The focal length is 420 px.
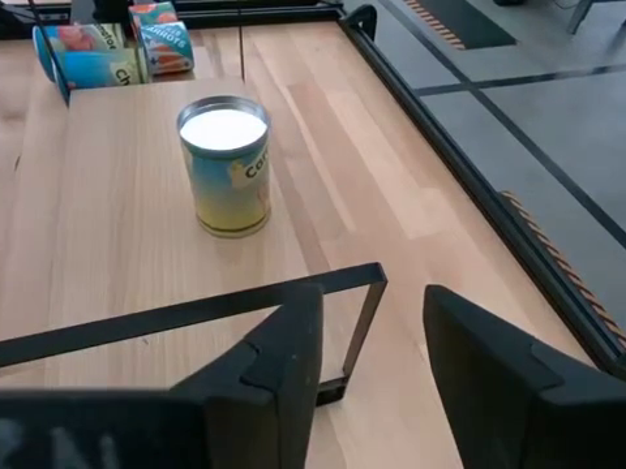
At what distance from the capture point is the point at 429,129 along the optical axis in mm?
543

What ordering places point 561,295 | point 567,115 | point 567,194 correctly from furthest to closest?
1. point 567,115
2. point 567,194
3. point 561,295

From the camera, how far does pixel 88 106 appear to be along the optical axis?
47.7 cm

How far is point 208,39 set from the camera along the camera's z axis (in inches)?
26.95

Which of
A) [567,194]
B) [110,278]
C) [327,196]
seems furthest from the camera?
[567,194]

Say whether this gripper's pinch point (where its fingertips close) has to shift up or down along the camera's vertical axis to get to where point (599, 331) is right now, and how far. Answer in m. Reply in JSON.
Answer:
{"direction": "down", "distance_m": 0.067}

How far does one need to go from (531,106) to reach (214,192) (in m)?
2.410

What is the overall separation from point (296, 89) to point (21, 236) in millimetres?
383

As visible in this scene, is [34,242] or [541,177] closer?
[34,242]

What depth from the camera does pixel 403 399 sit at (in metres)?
0.314

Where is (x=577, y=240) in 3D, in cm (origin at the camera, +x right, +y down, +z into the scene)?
(106.0, 2.3, 162.9)

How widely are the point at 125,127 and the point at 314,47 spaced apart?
365 millimetres

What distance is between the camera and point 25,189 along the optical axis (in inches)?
17.66

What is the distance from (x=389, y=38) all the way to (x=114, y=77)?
2.495m

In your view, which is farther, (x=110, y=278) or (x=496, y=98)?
(x=496, y=98)

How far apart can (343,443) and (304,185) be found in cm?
27.3

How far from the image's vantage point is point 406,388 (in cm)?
32.0

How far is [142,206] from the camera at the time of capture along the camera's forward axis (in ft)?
1.272

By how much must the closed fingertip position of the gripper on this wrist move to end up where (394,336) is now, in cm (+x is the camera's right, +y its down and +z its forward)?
(5.2, 6.7, 24.1)

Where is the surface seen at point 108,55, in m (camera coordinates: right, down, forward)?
(-0.242, -0.213, 0.511)

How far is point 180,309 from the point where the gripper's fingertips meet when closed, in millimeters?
100

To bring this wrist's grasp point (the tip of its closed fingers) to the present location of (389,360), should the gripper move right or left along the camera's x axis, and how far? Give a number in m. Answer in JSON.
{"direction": "right", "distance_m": 0.045}

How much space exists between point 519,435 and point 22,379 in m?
0.357

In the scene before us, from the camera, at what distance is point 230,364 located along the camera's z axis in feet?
0.212

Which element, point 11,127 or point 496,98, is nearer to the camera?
point 11,127

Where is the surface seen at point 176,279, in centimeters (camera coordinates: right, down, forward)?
(-10.3, 3.4, 32.8)

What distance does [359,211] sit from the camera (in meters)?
0.451
